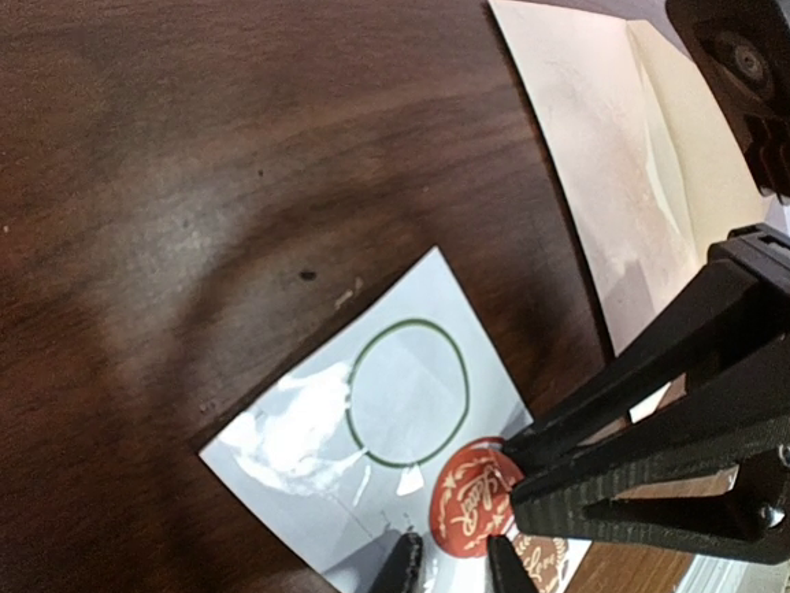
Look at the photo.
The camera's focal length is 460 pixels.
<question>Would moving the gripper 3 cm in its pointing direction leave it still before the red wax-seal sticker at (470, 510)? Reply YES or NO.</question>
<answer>NO</answer>
